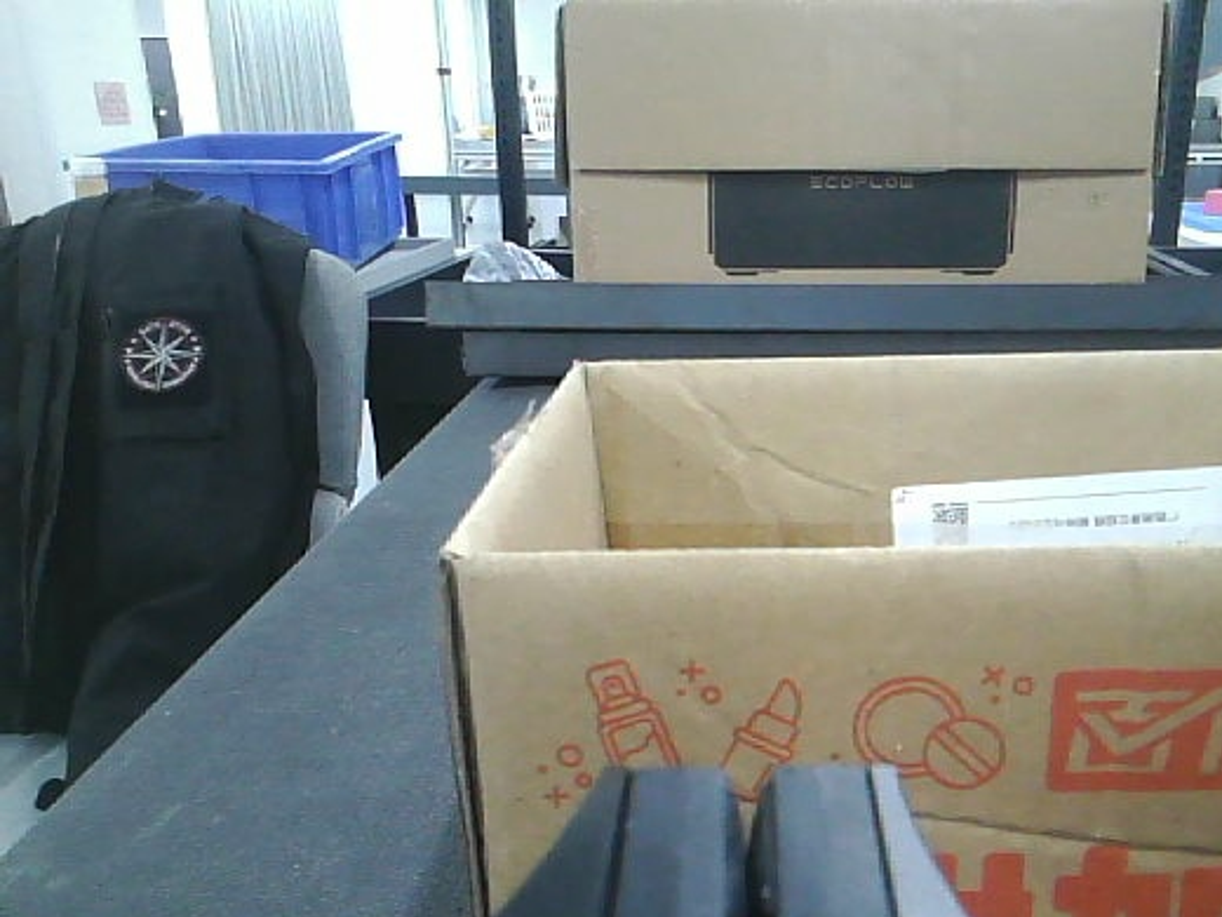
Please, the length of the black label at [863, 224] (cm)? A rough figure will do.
approx. 24 centimetres
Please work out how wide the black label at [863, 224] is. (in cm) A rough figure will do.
approx. 7 centimetres
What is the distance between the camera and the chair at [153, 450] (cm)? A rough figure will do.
approx. 108 centimetres
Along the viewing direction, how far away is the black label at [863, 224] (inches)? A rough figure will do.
approx. 37 inches
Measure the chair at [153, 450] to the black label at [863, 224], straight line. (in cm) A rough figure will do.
approx. 68 centimetres
